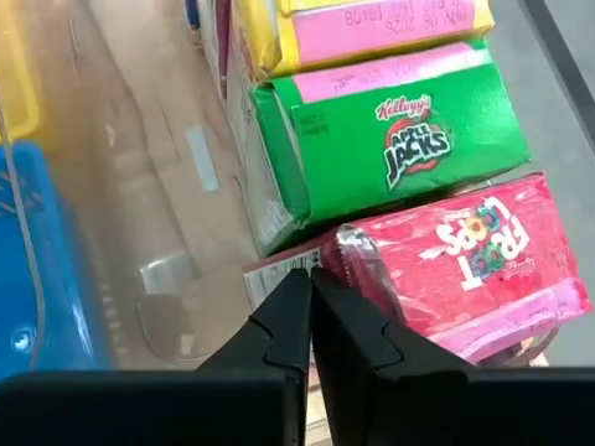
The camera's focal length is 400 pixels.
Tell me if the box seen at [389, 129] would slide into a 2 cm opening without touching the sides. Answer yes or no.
no
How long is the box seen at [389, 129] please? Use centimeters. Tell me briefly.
Taking its longest dimension, the box seen at [389, 129] measures about 6.9 cm.
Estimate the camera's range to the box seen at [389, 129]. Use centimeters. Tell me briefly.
From the viewpoint of this photo, the box seen at [389, 129] is 10.4 cm away.
